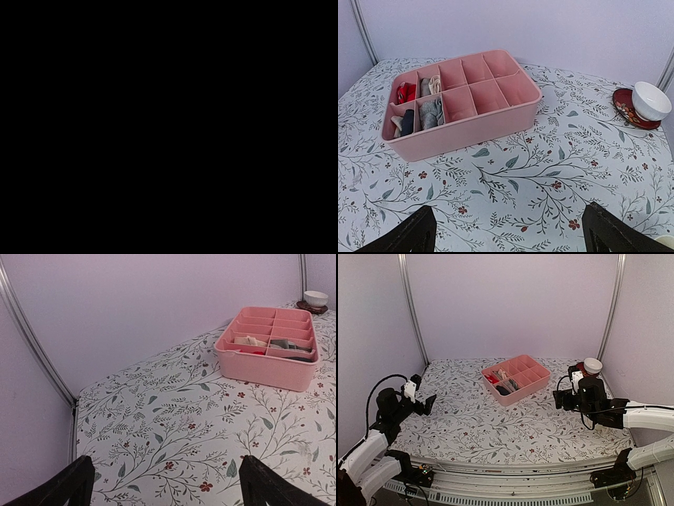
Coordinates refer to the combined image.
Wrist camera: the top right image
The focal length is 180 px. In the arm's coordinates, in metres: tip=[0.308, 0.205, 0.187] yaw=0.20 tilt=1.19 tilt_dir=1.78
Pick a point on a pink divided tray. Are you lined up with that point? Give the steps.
Pink divided tray: at (469, 133)
Spot straight below the gripper: (512, 242)
Gap right in the image ≈ -0.071 m
Gap up in the image ≈ 0.176 m
Image right, in the arm's axes = (cos(yaw), sin(yaw)) = (cos(0.20), sin(0.20)) = (0.980, 0.199)
Image up, in the arm's axes = (-sin(yaw), cos(yaw)) = (-0.199, 0.980)
Move = gap right × image right + gap up × image up = -0.071 × (0.980, 0.199) + 0.176 × (-0.199, 0.980) = (-0.105, 0.158) m
Target = tip + move = (0.308, 0.205) + (-0.105, 0.158) = (0.203, 0.363) m
Length of the move = √((-0.105)² + 0.158²) = 0.190 m
Lined up (within 0.02 m)? 0.190 ≥ 0.02, so no
